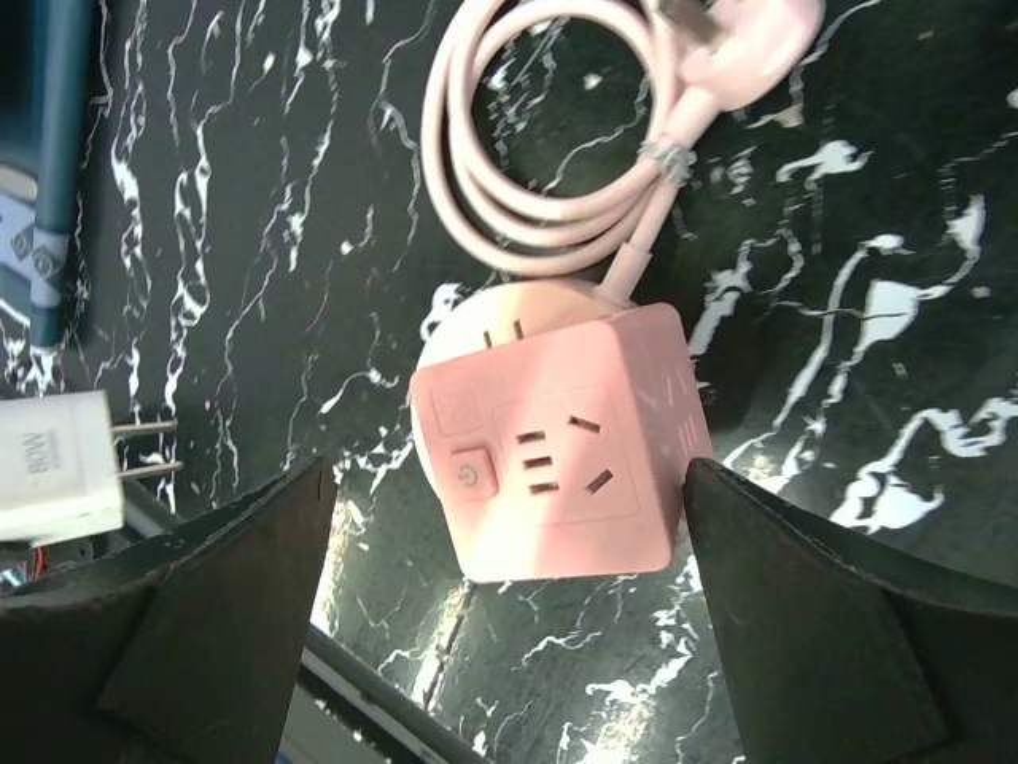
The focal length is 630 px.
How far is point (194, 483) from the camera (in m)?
0.36
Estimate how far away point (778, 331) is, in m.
0.20
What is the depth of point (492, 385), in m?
0.15
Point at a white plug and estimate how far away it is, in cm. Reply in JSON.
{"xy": [61, 494], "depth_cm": 14.7}
